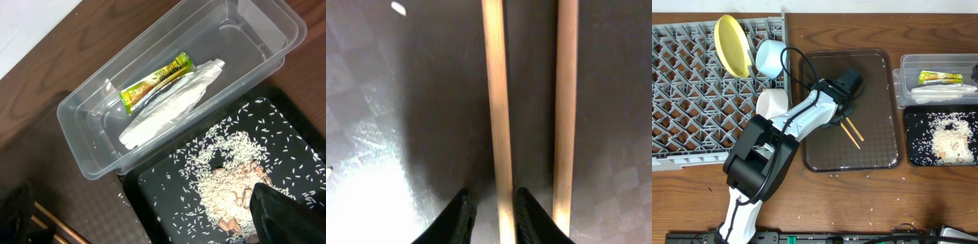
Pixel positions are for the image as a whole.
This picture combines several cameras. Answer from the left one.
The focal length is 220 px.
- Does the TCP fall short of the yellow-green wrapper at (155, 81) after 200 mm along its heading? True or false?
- true
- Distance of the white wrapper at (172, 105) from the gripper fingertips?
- 10.5 in
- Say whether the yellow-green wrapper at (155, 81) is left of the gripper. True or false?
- false
